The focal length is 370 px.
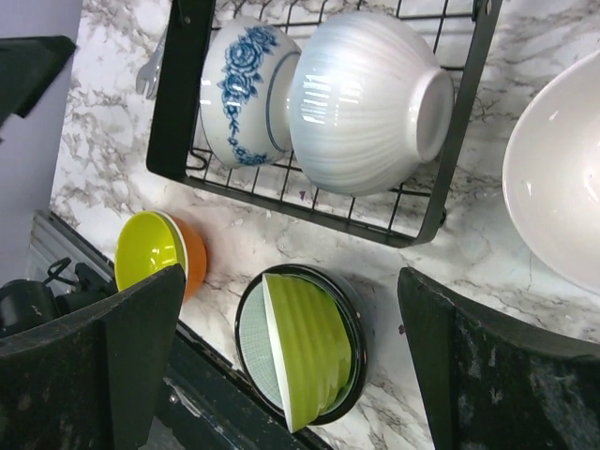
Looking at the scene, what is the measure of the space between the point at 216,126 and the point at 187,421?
1.241 feet

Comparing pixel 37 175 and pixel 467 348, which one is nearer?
pixel 467 348

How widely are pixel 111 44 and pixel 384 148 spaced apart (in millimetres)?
525

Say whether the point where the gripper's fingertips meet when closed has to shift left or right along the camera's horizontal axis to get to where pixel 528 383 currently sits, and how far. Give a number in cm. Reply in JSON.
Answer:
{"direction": "right", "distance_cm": 4.4}

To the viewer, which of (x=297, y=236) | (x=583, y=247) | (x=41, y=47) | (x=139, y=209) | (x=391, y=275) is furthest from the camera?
(x=139, y=209)

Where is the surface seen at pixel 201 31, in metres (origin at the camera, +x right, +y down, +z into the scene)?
(-0.106, -0.204, 0.379)

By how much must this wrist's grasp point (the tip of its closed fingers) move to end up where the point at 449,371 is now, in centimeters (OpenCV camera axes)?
(4.5, 1.9, -5.2)

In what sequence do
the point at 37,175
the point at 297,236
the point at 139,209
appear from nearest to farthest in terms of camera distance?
the point at 297,236 → the point at 139,209 → the point at 37,175

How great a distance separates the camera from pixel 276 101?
0.257 meters

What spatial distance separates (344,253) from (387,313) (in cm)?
6.4

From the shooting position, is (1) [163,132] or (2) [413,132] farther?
(1) [163,132]

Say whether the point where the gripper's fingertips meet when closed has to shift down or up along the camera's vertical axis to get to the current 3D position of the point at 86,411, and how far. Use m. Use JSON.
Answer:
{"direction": "down", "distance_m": 0.023}

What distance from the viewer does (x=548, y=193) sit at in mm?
201

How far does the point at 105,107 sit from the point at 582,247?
23.94 inches

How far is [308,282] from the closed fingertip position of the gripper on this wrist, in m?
0.126

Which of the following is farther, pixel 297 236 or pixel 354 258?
pixel 297 236

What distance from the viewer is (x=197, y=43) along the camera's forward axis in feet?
1.250

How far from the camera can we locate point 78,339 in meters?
0.081

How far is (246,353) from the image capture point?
1.003 feet

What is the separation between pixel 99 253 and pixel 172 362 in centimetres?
22.6

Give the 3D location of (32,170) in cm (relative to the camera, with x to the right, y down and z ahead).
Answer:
(-49.0, -10.4, 65.7)

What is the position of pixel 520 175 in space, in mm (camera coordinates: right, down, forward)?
(115, -27, 192)

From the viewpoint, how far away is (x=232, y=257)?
0.411m

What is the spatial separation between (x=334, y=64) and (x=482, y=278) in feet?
0.612

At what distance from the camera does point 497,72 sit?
0.262m

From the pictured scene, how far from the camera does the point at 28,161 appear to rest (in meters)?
0.648

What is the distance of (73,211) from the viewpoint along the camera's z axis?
0.616m
